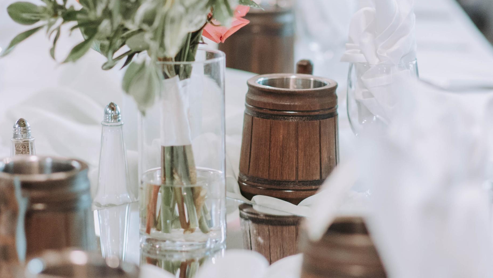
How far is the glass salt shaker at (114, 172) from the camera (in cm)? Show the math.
Endpoints: (119, 111), (104, 256)
Actual size ~ 15.2 cm
Apparent size = sqrt((119 - 104)**2 + (256 - 111)**2) = 146 px
Focal length ~ 2730 px
Depth = focal length * actual size / apparent size = 2730 * 15.2 / 146 = 284.2 cm
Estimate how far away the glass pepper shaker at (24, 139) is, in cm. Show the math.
Endpoints: (22, 118), (23, 155)
Actual size ~ 3.9 cm
Apparent size = sqrt((23 - 22)**2 + (155 - 118)**2) = 37 px
Depth = focal length * actual size / apparent size = 2730 * 3.9 / 37 = 287.8 cm
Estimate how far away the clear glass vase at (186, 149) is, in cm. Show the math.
Endpoints: (198, 49), (197, 249)
Actual size ~ 19.9 cm
Apparent size = sqrt((198 - 197)**2 + (249 - 49)**2) = 200 px
Depth = focal length * actual size / apparent size = 2730 * 19.9 / 200 = 271.6 cm
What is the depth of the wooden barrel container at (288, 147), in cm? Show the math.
Endpoints: (295, 73), (295, 203)
Actual size ~ 13.6 cm
Apparent size = 203 - 73 = 130 px
Depth = focal length * actual size / apparent size = 2730 * 13.6 / 130 = 285.6 cm
